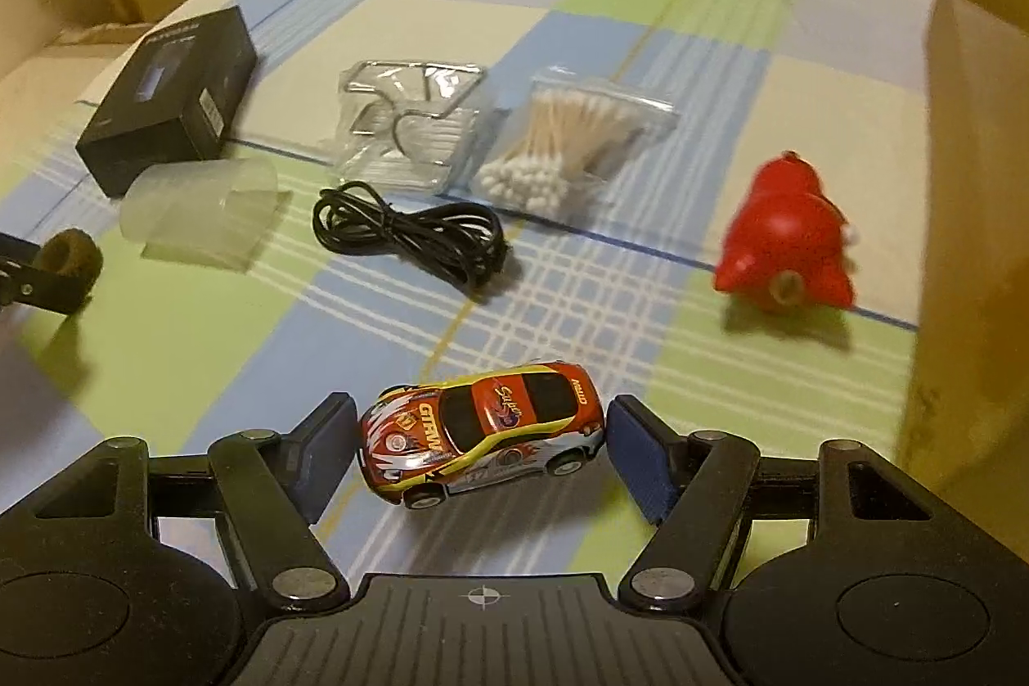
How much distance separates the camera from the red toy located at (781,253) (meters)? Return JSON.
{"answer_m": 0.188}
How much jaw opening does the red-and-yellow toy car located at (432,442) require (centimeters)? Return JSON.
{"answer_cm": 2.4}
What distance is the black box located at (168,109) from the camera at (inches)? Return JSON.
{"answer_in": 11.5}
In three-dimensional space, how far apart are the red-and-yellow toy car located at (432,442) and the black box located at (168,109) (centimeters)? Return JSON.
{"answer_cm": 25.8}
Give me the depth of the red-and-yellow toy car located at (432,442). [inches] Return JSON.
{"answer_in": 5.0}
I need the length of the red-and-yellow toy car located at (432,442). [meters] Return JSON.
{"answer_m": 0.054}
